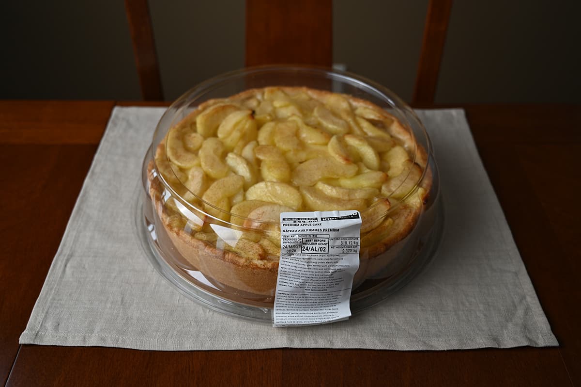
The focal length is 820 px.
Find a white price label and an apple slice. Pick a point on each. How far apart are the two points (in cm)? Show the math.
White price label: pixel (316, 266), depth ≈ 71.3 cm
Apple slice: pixel (321, 171), depth ≈ 79.0 cm
Gap in the image plane ≈ 8.5 cm
Depth gap = 79.0 − 71.3 = 7.7 cm
Total distance = √(gap in the image plane² + depth gap²) = √(8.5² + 7.7²) = 11.5 cm
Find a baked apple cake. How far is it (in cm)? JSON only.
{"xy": [282, 175], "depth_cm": 78.4}
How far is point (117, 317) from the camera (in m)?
0.738
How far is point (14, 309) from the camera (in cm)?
74.5
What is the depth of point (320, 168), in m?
0.793
